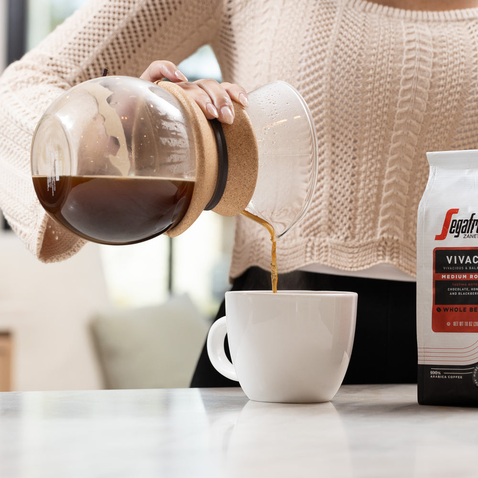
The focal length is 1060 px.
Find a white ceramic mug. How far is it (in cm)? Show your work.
Pixel: (285, 343)
Edge pixels: (208, 346), (353, 340)
Apparent size = sqrt((353 - 208)**2 + (346 - 340)**2) = 145 px
Real size ~ 13.0 cm
Depth = focal length * real size / apparent size = 1060 * 13.0 / 145 = 95.0 cm
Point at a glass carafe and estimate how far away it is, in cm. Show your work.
Pixel: (169, 160)
Edge pixels: (31, 162), (315, 157)
Apparent size = sqrt((315 - 31)**2 + (162 - 157)**2) = 284 px
Real size ~ 23.0 cm
Depth = focal length * real size / apparent size = 1060 * 23.0 / 284 = 85.8 cm
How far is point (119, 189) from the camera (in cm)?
84.3
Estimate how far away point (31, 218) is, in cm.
119.2
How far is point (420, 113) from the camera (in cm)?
129.0
